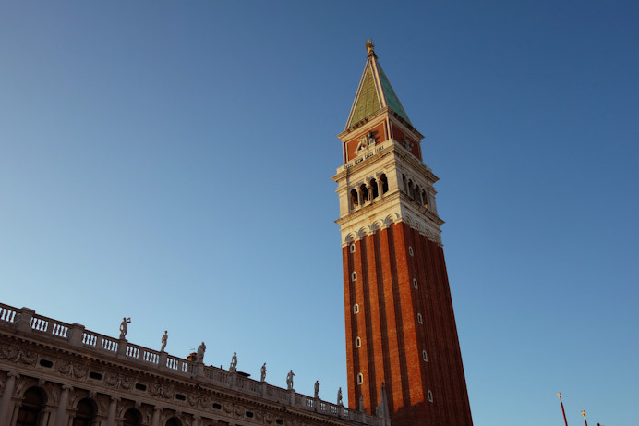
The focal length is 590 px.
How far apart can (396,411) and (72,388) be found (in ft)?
107

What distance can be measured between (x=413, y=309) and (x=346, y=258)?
36.6 feet

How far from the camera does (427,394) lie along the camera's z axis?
5188 cm

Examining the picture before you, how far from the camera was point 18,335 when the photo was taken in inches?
1029

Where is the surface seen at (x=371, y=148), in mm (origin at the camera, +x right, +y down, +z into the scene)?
(6010, -7441, 68533)

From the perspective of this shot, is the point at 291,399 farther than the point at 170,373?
Yes

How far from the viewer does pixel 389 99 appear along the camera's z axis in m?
73.5

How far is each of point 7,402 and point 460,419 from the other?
42.3 meters

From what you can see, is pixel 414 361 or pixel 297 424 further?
pixel 414 361

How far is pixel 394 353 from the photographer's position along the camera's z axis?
55046 mm

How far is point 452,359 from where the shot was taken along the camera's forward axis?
194 feet

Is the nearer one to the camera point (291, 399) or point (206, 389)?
point (206, 389)

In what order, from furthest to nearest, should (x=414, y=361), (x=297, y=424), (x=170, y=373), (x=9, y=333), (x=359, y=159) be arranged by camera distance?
(x=359, y=159) > (x=414, y=361) > (x=297, y=424) > (x=170, y=373) > (x=9, y=333)

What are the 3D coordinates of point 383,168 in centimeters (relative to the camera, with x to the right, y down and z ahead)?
(704, -486, 6527)

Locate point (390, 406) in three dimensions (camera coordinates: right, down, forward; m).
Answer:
(6.39, 17.46, 53.45)

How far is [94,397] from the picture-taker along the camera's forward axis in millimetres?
28243

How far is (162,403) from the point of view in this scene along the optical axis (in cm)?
3090

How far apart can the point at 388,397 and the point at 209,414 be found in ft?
82.0

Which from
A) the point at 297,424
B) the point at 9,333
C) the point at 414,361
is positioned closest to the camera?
the point at 9,333

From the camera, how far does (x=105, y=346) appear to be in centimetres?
2990

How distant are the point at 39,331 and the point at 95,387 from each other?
3858mm

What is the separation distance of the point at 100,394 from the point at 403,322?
3342 cm

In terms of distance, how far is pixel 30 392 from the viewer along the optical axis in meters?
26.5
